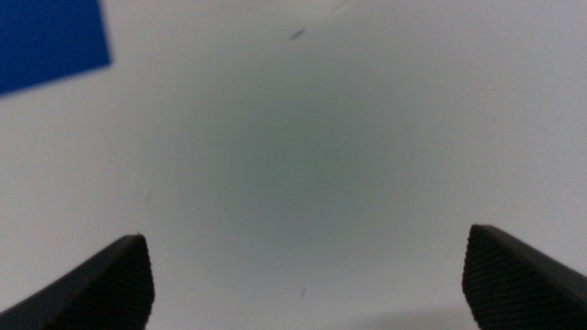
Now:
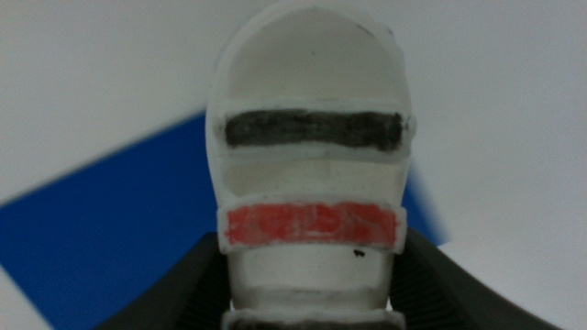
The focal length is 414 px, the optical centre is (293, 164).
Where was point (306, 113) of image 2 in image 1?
out of view
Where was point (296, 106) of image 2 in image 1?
out of view
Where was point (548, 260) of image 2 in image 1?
[170, 113]
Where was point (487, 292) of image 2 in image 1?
on the gripper
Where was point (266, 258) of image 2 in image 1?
out of view
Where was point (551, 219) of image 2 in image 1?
[173, 86]
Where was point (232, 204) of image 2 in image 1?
out of view
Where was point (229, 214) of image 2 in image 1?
out of view
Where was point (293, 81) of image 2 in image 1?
out of view
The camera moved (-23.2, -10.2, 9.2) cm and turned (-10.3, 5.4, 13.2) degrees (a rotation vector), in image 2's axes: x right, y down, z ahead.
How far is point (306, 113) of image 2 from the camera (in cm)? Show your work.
Match in image 1: out of view, so can't triangulate
Estimated depth: about 9.2 cm
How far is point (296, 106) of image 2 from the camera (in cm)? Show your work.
Match in image 1: out of view, so can't triangulate
Estimated depth: about 9.2 cm
